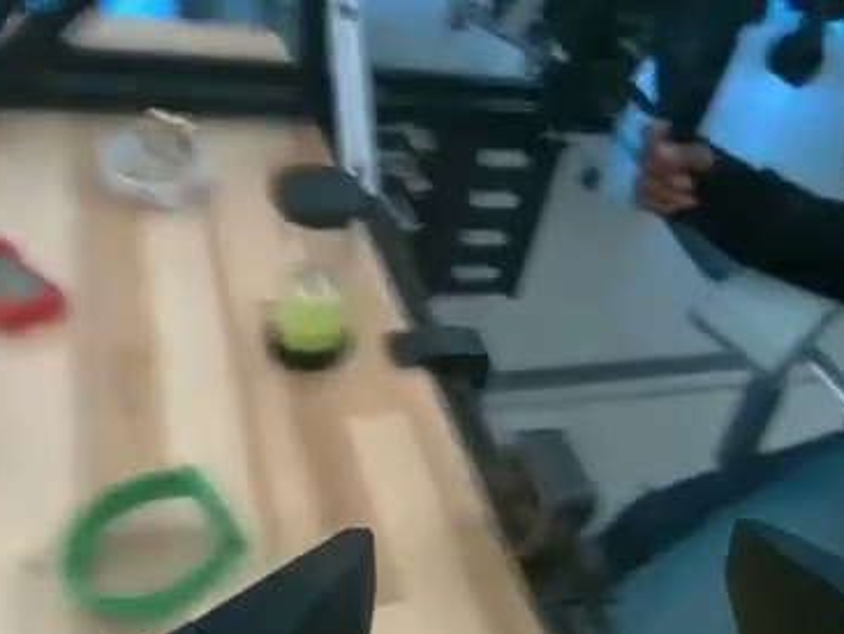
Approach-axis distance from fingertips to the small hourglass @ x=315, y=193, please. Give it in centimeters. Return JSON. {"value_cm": 27.8}
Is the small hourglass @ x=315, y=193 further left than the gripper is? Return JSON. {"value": true}
